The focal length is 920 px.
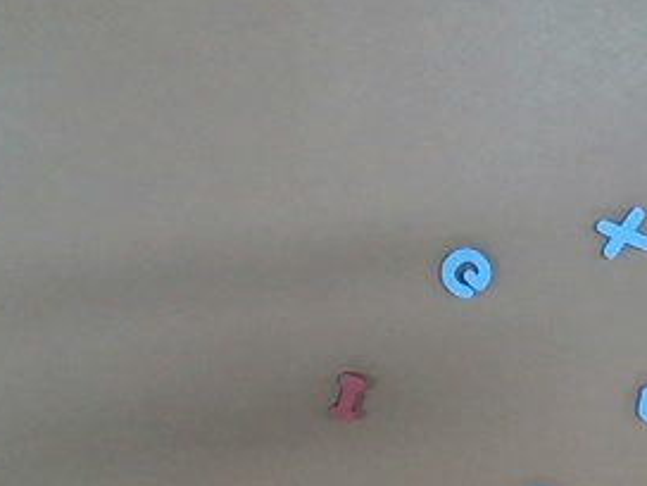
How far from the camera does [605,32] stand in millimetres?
562

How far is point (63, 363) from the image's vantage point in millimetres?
653

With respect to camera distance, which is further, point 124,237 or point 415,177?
point 124,237

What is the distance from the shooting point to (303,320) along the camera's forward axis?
620 millimetres

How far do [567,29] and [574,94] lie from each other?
1.57 inches

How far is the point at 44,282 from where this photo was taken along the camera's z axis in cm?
64.7

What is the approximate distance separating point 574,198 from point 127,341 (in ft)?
1.03

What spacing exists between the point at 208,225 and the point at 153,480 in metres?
0.18

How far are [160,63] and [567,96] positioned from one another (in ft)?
0.85

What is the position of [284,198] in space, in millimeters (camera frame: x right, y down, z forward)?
(-24, -28, 611)

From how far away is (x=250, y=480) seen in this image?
2.107ft

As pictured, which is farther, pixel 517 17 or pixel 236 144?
pixel 236 144

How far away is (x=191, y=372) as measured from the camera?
0.64 meters

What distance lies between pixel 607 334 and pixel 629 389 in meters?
0.04

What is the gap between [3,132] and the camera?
63.8 centimetres

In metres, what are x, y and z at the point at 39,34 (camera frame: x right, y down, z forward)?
(-0.178, -0.132, 0.624)

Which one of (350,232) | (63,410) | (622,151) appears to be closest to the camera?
(622,151)

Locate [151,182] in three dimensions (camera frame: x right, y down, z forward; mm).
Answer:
(-109, -39, 625)

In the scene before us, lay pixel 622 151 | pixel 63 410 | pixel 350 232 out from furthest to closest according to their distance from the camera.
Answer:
pixel 63 410 → pixel 350 232 → pixel 622 151

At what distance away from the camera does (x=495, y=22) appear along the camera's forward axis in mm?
573

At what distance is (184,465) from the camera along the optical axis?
2.129 ft

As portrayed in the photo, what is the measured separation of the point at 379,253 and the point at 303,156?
0.261ft
